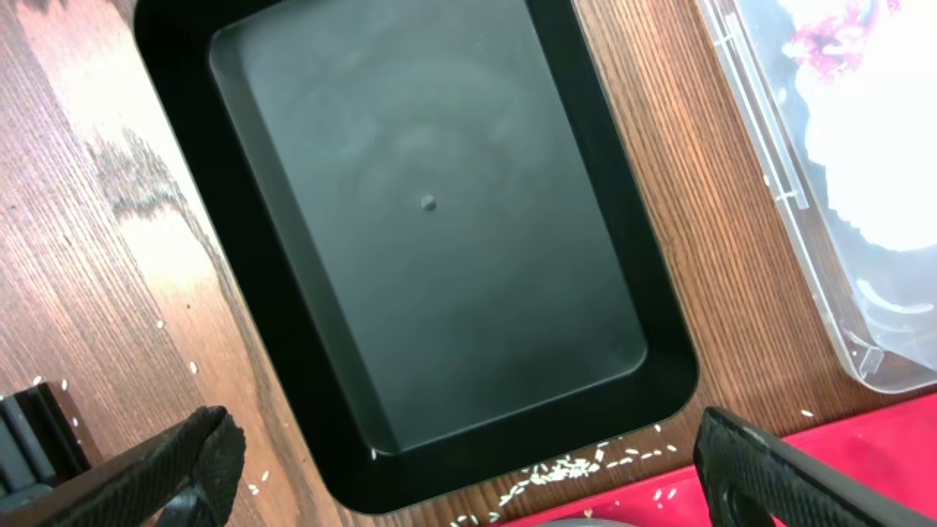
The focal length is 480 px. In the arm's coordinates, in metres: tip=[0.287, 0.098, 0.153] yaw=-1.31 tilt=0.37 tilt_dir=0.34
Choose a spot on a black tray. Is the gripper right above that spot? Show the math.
Black tray: at (396, 126)
Going straight down, the gripper lands at: (477, 300)
Gap right in the picture ≈ -0.045 m
Gap up in the picture ≈ 0.093 m
Picture right, in the arm's axes = (cos(yaw), sin(yaw)) = (cos(-1.31), sin(-1.31)) = (0.258, -0.966)
Picture up, in the arm's axes = (-sin(yaw), cos(yaw)) = (0.966, 0.258)
Move = gap right × picture right + gap up × picture up = -0.045 × (0.258, -0.966) + 0.093 × (0.966, 0.258) = (0.078, 0.067) m
Goal = tip + move = (0.287, 0.098) + (0.078, 0.067) = (0.365, 0.165) m
Length of the move = √(0.078² + 0.067²) = 0.103 m
Lined up (within 0.02 m)? 0.103 ≥ 0.02, so no
